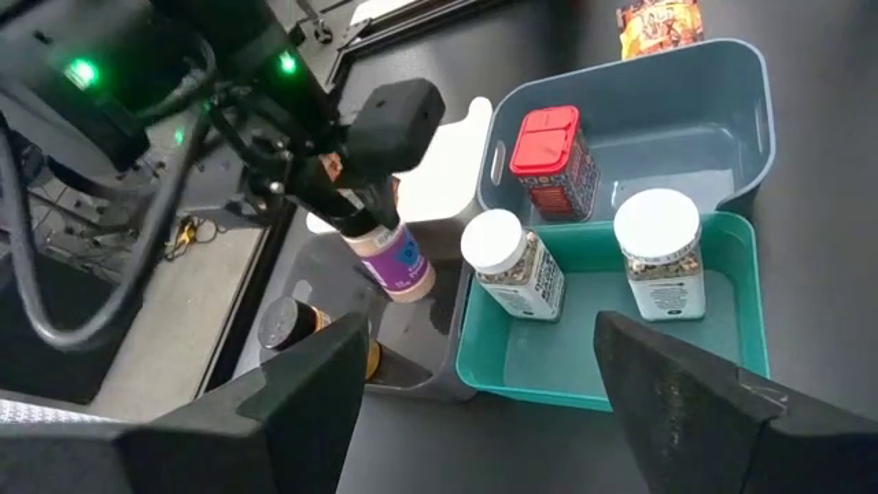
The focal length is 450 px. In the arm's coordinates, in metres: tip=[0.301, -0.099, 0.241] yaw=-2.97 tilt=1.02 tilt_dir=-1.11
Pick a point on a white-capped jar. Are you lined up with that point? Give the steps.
White-capped jar: pixel (656, 224)
Spot straight below the gripper: (618, 473)
Error right in the picture ≈ 0.059 m
Error up in the picture ≈ 0.110 m
Picture right, in the arm's axes = (cos(yaw), sin(yaw)) = (cos(-2.97), sin(-2.97)) = (-0.985, -0.171)
Picture up, in the arm's axes = (-sin(yaw), cos(yaw)) = (0.171, -0.985)
Move = error right · picture right + error up · picture up = 0.059 · (-0.985, -0.171) + 0.110 · (0.171, -0.985) = (-0.039, -0.118) m
Goal = tip + move = (0.301, -0.099) + (-0.039, -0.118) = (0.262, -0.217) m
Length of the move = √((-0.039)² + (-0.118)²) = 0.124 m
Lined up (within 0.02 m)? 0.124 ≥ 0.02, so no
